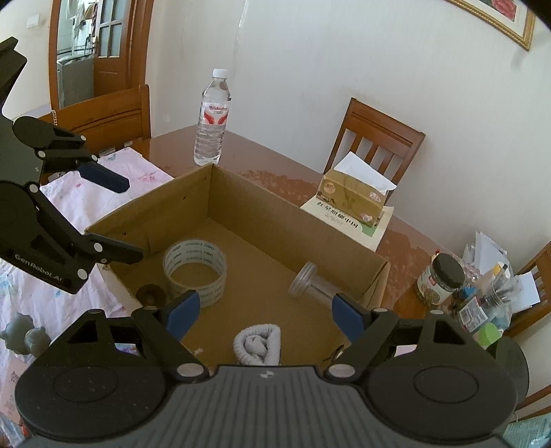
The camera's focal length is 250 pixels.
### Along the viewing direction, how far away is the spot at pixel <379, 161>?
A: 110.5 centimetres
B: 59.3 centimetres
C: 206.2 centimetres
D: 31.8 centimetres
A

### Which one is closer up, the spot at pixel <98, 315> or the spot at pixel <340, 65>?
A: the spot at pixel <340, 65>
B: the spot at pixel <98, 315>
B

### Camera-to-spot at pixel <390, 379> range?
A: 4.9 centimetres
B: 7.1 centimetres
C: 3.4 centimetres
A

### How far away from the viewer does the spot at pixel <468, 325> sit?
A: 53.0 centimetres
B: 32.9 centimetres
B

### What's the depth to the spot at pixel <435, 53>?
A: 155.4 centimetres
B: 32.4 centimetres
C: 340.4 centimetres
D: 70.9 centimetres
D

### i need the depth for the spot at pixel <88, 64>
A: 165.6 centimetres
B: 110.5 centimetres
A

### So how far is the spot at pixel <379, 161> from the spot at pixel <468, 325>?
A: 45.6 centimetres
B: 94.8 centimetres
B

